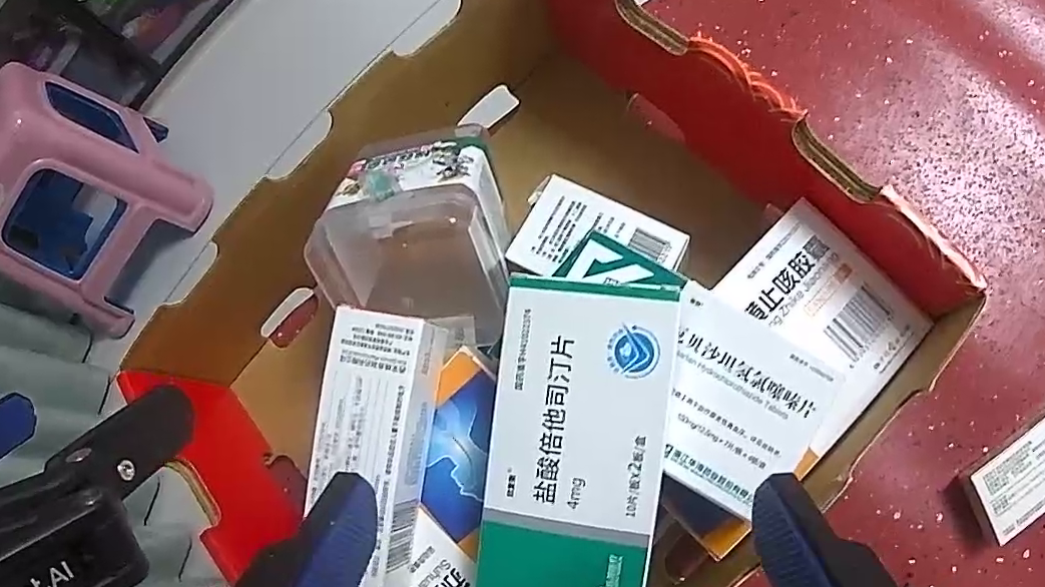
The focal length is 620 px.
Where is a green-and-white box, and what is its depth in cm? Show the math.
Pixel: (587, 355)
Edges: (491, 438), (661, 458)
Size in pixels = √((661 - 491)² + (458 - 438)²) = 171 px
Actual size ≈ 5.4 cm
Distance from the camera = focal length · actual size / size in pixels = 620 · 5.4 / 171 = 19.6 cm
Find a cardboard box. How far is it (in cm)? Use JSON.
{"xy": [554, 29], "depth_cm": 31.2}
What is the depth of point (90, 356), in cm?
105.8
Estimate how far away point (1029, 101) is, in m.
0.28
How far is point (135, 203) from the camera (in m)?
0.91
